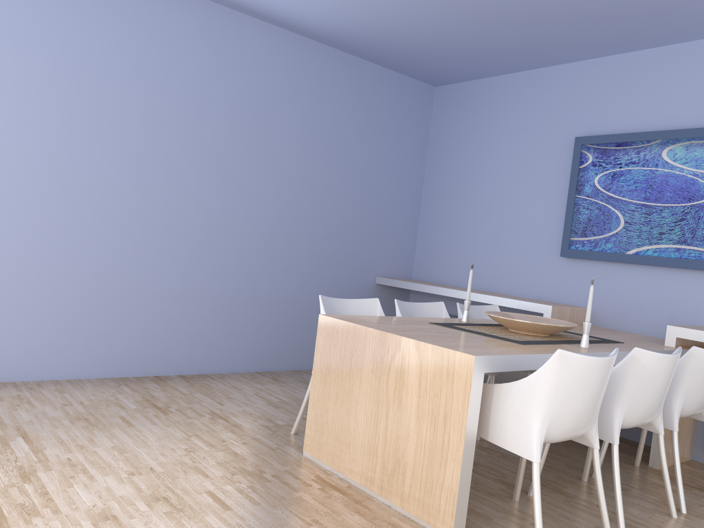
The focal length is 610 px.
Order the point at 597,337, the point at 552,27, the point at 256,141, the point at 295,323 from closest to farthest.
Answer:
the point at 597,337 → the point at 552,27 → the point at 256,141 → the point at 295,323

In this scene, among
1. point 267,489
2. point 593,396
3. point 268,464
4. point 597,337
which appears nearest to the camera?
point 593,396

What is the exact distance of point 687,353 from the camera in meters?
2.98

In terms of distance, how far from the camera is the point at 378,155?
5455 mm

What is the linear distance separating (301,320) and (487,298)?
1544 millimetres

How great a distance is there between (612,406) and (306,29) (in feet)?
11.4

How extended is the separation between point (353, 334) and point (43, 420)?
5.54ft

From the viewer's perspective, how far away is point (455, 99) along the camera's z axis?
5616 millimetres

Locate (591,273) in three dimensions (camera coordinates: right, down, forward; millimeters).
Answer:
(1751, 73, 4457)

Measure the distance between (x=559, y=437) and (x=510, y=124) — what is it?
338 centimetres

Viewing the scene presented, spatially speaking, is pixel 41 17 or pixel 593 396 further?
pixel 41 17

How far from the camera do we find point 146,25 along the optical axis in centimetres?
407

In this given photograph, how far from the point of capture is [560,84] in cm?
477

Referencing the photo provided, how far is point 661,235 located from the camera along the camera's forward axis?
4023 millimetres

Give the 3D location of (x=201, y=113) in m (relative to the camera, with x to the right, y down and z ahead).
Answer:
(-1.08, -1.08, 4.37)

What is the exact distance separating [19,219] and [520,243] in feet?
11.8

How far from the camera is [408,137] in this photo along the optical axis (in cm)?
567

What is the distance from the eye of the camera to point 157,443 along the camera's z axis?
9.83ft

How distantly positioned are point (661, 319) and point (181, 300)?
3.31m

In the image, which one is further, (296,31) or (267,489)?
(296,31)

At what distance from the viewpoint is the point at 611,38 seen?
163 inches

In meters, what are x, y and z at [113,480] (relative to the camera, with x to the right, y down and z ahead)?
(-0.98, 0.89, 2.52)

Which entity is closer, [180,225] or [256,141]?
[180,225]
